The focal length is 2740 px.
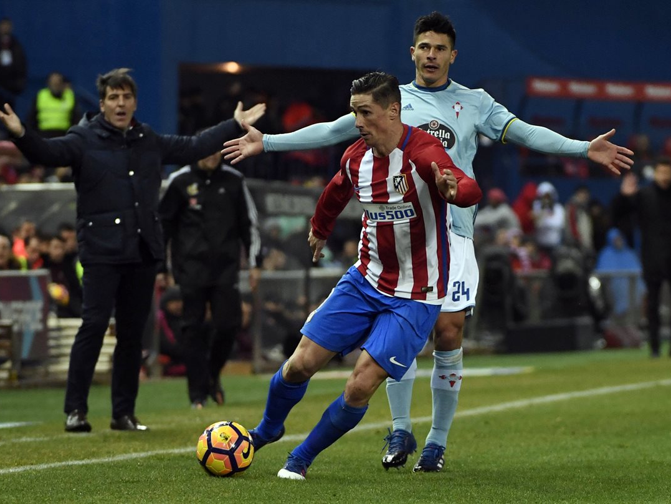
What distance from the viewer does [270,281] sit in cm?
3288

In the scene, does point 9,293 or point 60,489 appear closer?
point 60,489

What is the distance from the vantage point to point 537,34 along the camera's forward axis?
204 ft

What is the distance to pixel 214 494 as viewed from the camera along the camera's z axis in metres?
12.3

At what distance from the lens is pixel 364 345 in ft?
43.4

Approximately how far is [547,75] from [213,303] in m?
39.5

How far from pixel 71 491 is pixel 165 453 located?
126 inches

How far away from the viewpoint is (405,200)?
43.7ft

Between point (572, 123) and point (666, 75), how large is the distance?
26.1ft

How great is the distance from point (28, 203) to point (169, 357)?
3920 millimetres

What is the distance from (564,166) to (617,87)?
130 inches

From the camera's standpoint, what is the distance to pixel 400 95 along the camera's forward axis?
14046mm

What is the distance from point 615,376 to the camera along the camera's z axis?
2854 cm

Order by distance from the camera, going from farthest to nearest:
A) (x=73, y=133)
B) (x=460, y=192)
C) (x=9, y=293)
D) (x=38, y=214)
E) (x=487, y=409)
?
(x=38, y=214), (x=9, y=293), (x=487, y=409), (x=73, y=133), (x=460, y=192)

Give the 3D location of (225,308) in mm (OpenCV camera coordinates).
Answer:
(-899, 462, 22488)

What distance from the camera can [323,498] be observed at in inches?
479

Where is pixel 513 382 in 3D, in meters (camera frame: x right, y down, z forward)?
(1.83, 1.34, 28.20)

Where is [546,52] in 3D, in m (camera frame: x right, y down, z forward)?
(4.78, -4.53, 62.26)

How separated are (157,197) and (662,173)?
53.4 feet

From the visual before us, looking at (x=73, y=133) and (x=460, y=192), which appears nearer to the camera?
(x=460, y=192)

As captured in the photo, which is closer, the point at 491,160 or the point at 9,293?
the point at 9,293

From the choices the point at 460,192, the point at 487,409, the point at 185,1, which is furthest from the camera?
the point at 185,1

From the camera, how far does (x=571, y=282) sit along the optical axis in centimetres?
4217
